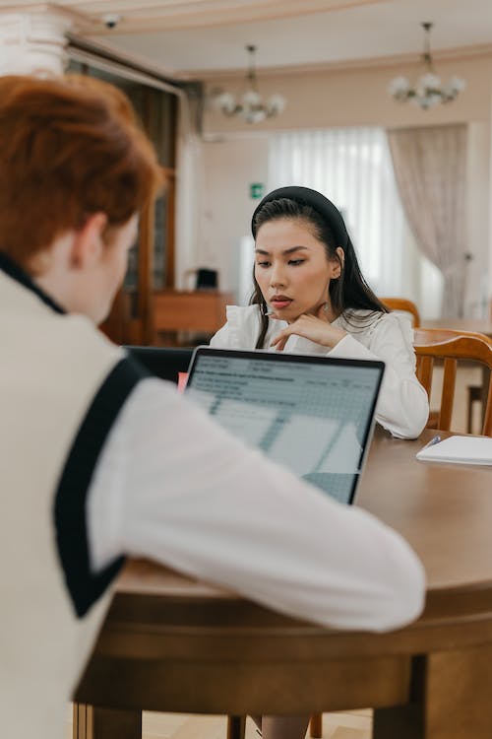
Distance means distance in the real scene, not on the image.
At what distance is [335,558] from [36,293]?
12.5 inches

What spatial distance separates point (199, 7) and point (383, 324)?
6058 millimetres

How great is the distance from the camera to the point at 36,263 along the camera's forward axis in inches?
30.0

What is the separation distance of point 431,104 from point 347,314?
6.81 metres

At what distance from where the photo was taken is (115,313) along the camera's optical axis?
972 centimetres

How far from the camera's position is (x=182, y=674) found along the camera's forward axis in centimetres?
86

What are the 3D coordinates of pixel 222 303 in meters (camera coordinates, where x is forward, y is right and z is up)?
(9.76, -0.24, 0.69)

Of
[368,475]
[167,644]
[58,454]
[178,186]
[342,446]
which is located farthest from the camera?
[178,186]

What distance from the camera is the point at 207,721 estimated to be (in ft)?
7.56

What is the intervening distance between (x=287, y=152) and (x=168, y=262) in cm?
182

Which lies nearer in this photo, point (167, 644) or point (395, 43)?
point (167, 644)

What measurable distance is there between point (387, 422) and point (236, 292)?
8852mm

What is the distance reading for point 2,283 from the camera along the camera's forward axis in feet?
2.43

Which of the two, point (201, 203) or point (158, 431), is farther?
point (201, 203)

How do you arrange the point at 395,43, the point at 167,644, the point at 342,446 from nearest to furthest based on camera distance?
the point at 167,644, the point at 342,446, the point at 395,43

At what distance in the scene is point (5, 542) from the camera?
697 millimetres

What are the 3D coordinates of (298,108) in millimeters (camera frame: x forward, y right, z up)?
(9906, 563, 2785)

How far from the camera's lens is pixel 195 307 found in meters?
9.66

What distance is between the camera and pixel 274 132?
33.3 ft

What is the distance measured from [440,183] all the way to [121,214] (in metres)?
9.24

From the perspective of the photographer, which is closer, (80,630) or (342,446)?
(80,630)

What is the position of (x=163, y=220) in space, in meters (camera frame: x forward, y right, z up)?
(10.45, -0.93, 1.68)

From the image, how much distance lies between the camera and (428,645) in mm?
859
